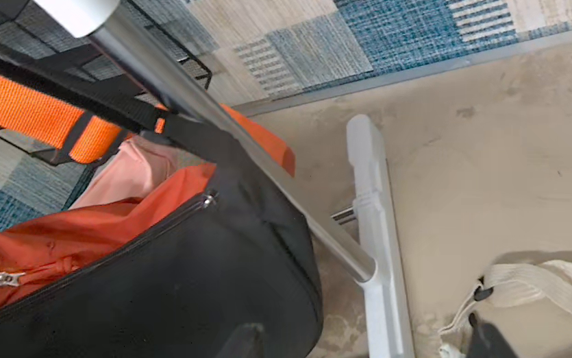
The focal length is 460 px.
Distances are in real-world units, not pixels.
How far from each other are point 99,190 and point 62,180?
47.3cm

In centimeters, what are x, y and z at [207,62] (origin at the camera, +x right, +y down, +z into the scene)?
(-12.3, -18.1, 76.7)

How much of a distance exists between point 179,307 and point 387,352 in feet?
0.57

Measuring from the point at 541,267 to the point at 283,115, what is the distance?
44.1 centimetres

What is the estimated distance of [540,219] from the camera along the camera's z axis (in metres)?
0.42

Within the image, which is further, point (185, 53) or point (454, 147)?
point (185, 53)

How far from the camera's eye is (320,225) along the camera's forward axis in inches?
14.79

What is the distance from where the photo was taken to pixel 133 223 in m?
0.43

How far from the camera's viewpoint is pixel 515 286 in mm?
393

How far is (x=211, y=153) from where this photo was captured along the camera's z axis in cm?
27.1

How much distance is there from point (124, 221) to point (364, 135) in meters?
0.27

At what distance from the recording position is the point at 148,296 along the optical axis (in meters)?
0.39

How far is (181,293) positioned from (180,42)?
458 mm

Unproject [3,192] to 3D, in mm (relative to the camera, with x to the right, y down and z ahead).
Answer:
(-489, 9, 935)

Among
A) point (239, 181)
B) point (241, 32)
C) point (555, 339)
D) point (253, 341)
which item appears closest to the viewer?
point (253, 341)

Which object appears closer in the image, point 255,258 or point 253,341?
point 253,341

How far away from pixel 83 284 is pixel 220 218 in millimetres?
141

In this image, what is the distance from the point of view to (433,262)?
46.5 cm

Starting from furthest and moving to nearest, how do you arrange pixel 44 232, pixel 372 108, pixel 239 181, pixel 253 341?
pixel 372 108 > pixel 44 232 > pixel 239 181 > pixel 253 341

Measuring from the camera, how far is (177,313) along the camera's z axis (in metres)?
0.40

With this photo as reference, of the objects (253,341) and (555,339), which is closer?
(253,341)

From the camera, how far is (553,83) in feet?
1.53

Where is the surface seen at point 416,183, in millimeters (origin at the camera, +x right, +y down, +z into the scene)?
(151, 4, 519)
